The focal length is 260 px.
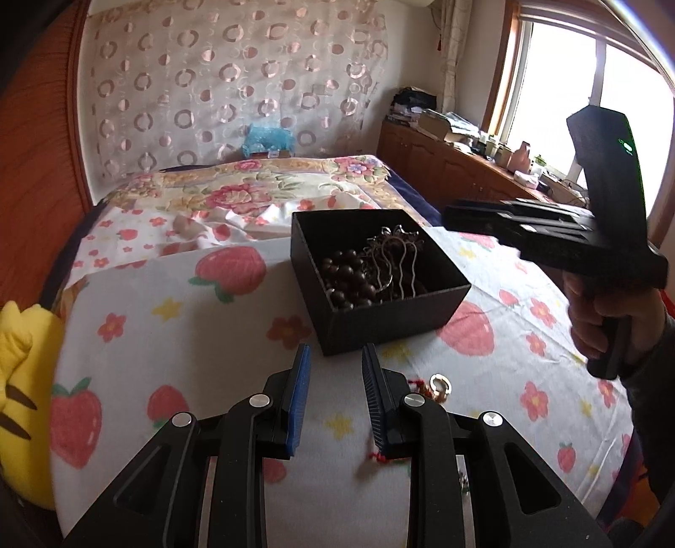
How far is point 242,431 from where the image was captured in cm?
6.2

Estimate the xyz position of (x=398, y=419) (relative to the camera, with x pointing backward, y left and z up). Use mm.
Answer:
(-72, -19, -41)

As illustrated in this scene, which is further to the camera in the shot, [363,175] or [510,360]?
[363,175]

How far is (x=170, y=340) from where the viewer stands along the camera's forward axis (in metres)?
0.18

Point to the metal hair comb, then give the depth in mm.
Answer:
(395,257), 261 mm

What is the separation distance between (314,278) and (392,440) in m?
0.14

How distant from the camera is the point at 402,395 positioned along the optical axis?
0.08 m

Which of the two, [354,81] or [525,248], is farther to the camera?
[354,81]

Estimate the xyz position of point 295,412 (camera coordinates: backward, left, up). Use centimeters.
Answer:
(-7.8, 1.4, -4.1)

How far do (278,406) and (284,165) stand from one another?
129.9 cm

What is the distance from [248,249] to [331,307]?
0.529ft

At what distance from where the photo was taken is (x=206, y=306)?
21.4 cm

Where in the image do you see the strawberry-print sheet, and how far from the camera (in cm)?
[177, 337], 18.5 cm

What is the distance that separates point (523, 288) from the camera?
1.014 ft

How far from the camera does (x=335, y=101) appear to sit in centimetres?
162.4

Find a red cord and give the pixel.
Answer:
(379, 456)

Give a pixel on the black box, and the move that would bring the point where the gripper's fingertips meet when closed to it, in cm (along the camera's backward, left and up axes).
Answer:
(422, 304), offset (-5.7, -6.4, 2.2)

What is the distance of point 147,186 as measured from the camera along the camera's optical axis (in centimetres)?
87.1

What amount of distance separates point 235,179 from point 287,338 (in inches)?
42.22

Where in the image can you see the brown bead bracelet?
[348, 278]

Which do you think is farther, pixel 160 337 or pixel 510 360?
pixel 510 360

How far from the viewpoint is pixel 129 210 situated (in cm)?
70.9

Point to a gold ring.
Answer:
(440,386)
